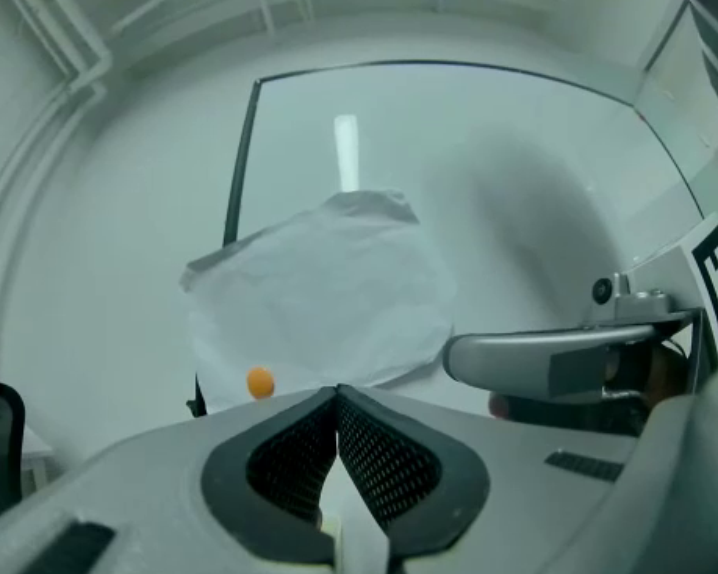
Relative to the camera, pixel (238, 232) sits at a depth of 28.0 cm.
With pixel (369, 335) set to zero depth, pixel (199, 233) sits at 5.9 cm.
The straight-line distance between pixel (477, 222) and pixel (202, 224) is 38.5 cm.
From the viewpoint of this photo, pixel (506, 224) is 27.9 cm away.
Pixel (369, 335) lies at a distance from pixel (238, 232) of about 21.3 cm.
